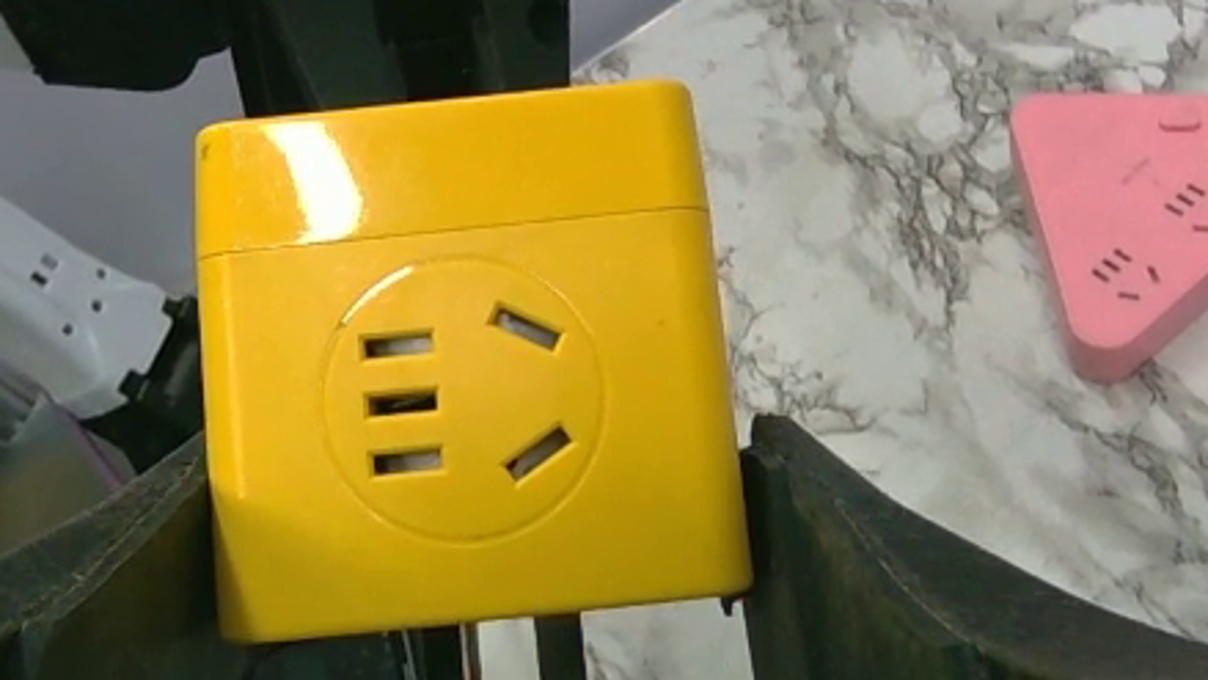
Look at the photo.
> If a divider were set up midway between the yellow cube socket and the pink triangular power strip, which compartment would the yellow cube socket end up in, from the camera's view: left or right?
left
> Which way, right or left, would the yellow cube socket travel in the picture if someone kicked it straight away from the pink triangular power strip?
left
> With +z pointing forward from the camera, does the yellow cube socket have the greater z coordinate compared with the pink triangular power strip?
no
> To crop the pink triangular power strip out of the photo while keeping the yellow cube socket, which edge should you trim from: top or bottom?
top
